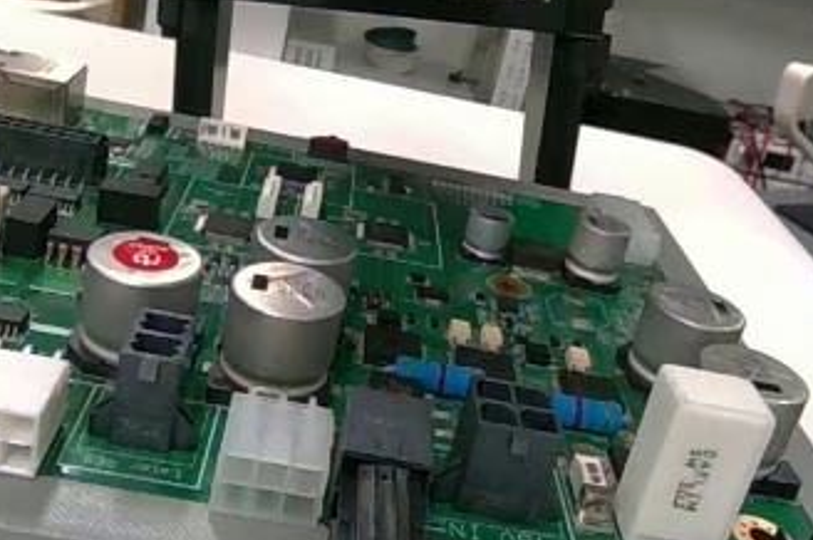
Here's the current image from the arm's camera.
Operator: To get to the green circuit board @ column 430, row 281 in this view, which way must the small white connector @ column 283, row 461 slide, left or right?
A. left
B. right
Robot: B.
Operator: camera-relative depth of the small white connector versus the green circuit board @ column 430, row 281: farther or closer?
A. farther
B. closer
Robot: B.
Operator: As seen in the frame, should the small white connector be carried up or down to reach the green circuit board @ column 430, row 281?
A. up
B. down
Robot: A.
